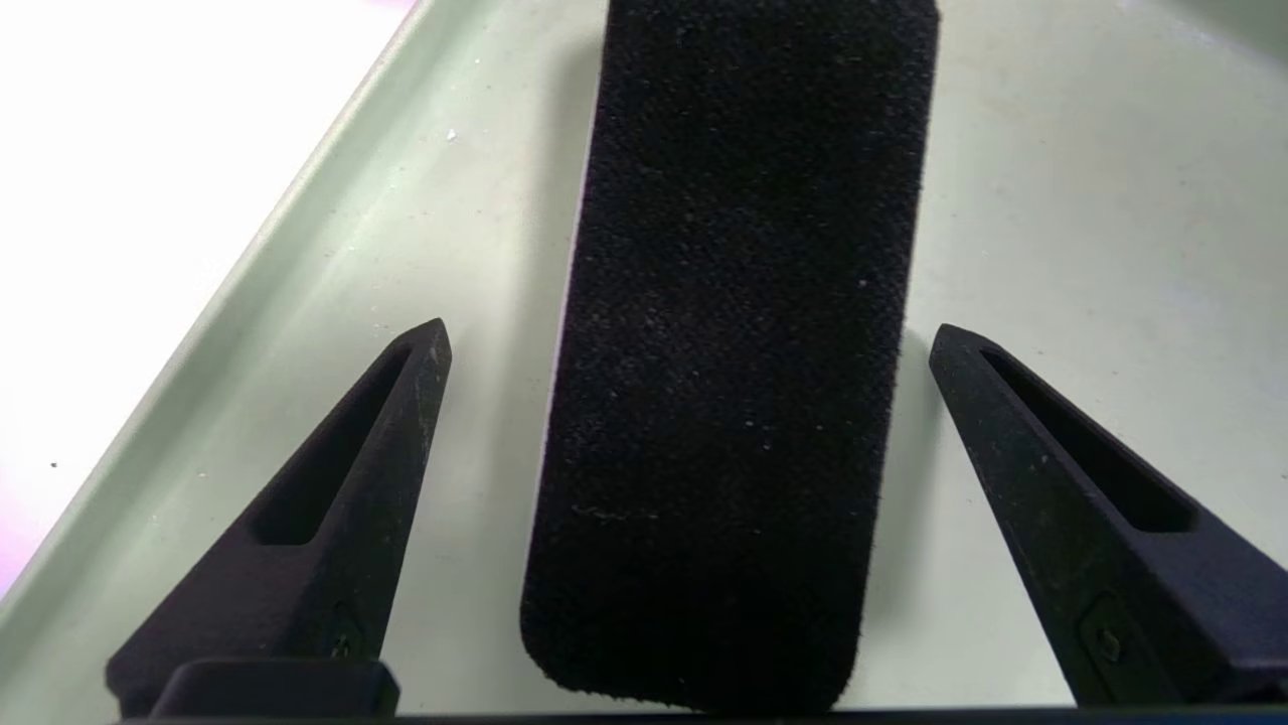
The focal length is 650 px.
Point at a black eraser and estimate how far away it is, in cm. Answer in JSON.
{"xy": [736, 351], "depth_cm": 10.6}
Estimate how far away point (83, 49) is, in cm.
15.3
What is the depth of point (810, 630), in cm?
10.1
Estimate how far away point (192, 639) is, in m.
0.063
